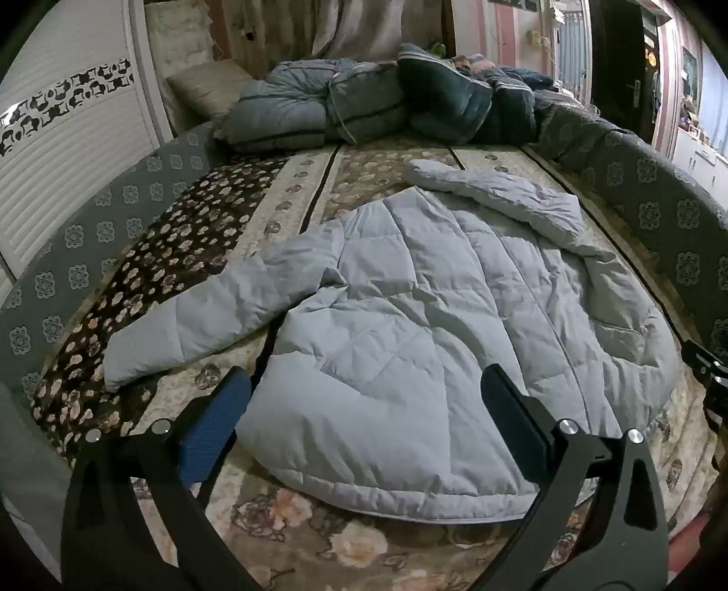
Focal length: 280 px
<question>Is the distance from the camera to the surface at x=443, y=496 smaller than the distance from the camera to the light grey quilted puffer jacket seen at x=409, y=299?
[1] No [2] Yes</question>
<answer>2</answer>
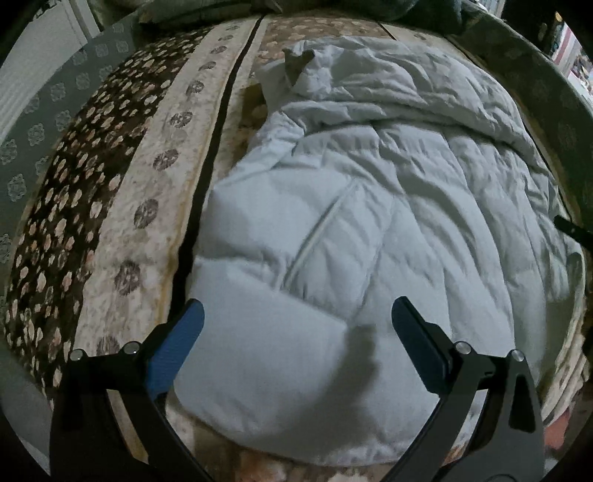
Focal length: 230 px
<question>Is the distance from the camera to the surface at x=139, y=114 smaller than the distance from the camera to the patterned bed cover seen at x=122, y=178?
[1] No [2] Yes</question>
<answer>1</answer>
